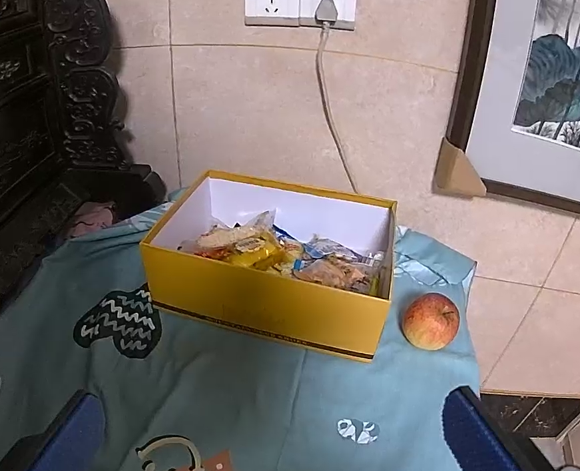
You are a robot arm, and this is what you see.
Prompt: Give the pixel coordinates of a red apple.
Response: column 431, row 322

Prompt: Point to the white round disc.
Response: Not in frame.

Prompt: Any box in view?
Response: Yes.

